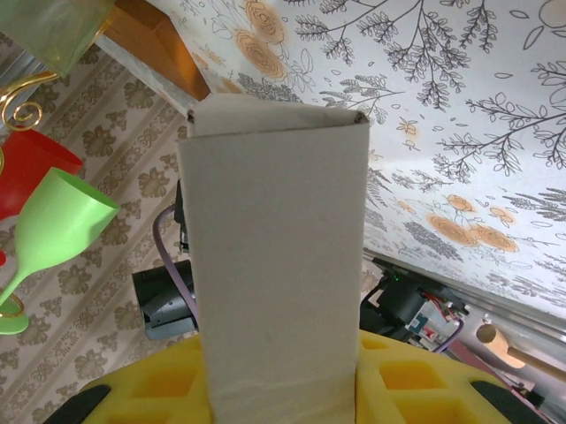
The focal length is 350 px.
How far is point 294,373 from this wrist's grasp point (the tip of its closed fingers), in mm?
29

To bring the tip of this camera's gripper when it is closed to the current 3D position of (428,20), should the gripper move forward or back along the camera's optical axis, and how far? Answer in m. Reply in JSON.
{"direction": "forward", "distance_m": 0.023}

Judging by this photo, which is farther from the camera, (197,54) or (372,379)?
(197,54)

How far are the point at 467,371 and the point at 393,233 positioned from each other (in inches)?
13.54

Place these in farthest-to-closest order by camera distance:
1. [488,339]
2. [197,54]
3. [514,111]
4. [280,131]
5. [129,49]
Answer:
[488,339]
[129,49]
[197,54]
[514,111]
[280,131]

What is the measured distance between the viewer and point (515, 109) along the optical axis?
12.4 cm

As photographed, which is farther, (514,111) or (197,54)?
(197,54)

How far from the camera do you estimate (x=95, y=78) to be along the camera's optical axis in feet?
2.384

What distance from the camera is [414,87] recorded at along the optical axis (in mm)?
152

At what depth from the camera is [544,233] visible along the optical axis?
0.184m

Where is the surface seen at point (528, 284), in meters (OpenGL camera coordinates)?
(0.184, -0.056, -0.259)

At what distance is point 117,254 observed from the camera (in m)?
0.758

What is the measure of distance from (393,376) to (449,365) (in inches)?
0.45

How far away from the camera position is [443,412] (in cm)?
5.9

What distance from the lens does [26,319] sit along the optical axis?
39.0 centimetres

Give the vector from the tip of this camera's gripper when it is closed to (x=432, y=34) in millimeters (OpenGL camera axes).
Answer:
(50, 98, -27)

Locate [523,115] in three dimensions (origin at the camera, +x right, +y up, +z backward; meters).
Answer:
(0.087, 0.035, -0.124)

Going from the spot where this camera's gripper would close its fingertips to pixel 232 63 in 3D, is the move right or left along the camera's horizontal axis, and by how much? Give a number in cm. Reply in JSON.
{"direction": "left", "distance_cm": 4.4}

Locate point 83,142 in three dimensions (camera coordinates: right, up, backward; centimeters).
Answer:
(-43.1, 14.7, -73.0)

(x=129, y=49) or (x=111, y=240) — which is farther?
(x=111, y=240)

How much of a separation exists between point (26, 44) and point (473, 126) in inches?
10.51

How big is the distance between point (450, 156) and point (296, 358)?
15.5cm

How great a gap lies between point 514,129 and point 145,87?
770 millimetres

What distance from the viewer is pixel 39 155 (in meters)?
0.396

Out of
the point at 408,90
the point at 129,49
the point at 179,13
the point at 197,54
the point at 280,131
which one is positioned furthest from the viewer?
the point at 129,49

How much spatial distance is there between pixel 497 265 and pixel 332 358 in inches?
10.09

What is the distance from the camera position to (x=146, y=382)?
66 mm
